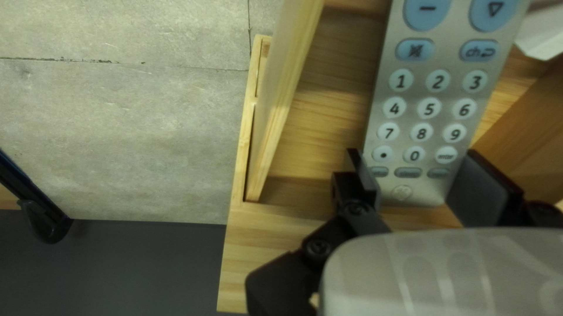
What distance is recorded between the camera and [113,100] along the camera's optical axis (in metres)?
0.310

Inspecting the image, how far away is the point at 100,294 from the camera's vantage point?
0.477 metres

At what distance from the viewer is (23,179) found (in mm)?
414

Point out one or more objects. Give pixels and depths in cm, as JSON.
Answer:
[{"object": "grey remote", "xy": [425, 120], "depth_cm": 13.7}]

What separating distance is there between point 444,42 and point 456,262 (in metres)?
0.084

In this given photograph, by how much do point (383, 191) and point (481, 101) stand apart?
59 mm

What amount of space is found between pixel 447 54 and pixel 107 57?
266 mm

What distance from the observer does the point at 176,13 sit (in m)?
0.239

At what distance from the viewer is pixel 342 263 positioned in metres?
0.076

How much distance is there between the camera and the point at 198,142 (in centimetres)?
35.7

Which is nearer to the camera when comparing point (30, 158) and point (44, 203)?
point (30, 158)

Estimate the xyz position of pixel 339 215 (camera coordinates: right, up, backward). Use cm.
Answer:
(2.1, -2.1, -11.4)

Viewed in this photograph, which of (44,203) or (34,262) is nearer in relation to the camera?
(44,203)

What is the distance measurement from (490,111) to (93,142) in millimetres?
383

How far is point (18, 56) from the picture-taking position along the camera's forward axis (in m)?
0.273

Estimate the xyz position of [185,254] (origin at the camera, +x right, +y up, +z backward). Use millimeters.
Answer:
(-156, -156, -509)

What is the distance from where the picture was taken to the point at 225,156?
37.5 cm

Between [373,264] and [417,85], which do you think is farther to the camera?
[417,85]
